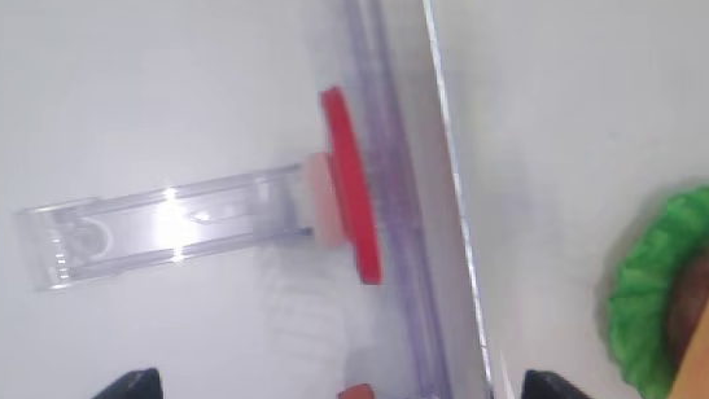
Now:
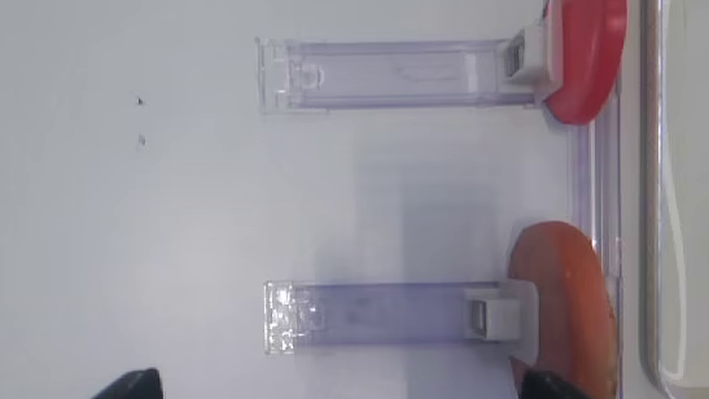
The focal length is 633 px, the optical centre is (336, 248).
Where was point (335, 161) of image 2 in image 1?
[136, 325]
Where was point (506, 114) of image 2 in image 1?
[313, 245]
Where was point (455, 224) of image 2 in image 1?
[279, 367]
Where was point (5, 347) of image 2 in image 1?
out of view
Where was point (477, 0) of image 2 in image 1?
[258, 127]
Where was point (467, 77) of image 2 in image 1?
[263, 212]
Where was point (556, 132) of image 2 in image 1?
hidden
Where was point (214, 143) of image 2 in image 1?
out of view
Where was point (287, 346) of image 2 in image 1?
out of view
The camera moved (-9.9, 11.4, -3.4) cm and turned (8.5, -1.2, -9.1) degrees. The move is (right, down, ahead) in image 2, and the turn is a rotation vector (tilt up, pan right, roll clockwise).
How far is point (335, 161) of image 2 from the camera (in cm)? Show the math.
Match in image 1: (136, 325)
Lens distortion: small
Corrected for the turn = (136, 325) rotated by (-8.5, 1.2, 9.1) degrees = (128, 389)
Parallax in y = 389 - 161 = 228 px
Pixels from centre = 389 - 248 = 141 px
Depth = (focal length * move down - pixels from centre * move ahead) / parallax = (633 * 11.4 - 141 * (-3.4)) / 228 = (7216.2 - (-479.4)) / 228 = 7695.6 / 228 = 33.8 cm
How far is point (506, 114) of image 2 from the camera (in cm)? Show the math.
Match in image 1: (313, 245)
Lens distortion: small
Corrected for the turn = (313, 245) rotated by (-8.5, 1.2, 9.1) degrees = (319, 337)
Parallax in y = 337 - 114 = 223 px
Pixels from centre = 337 - 248 = 89 px
Depth = (focal length * move down - pixels from centre * move ahead) / parallax = (633 * 11.4 - 89 * (-3.4)) / 223 = (7216.2 - (-302.6)) / 223 = 7518.8 / 223 = 33.7 cm
